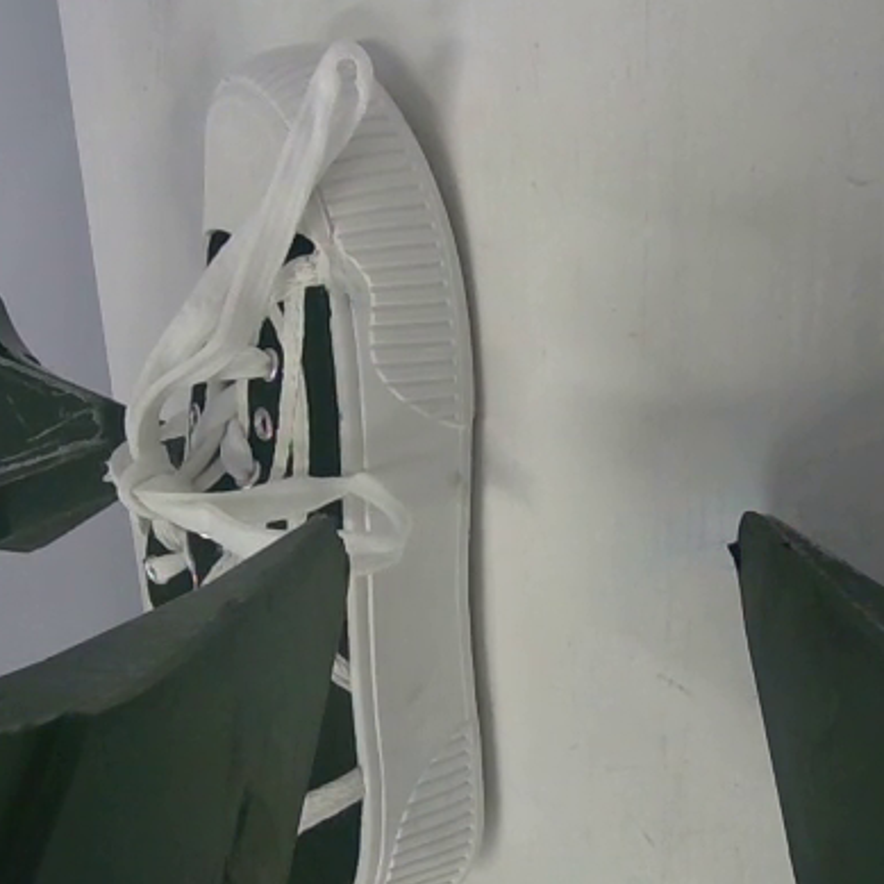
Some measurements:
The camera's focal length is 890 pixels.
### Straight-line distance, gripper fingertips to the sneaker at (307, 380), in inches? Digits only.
3.5

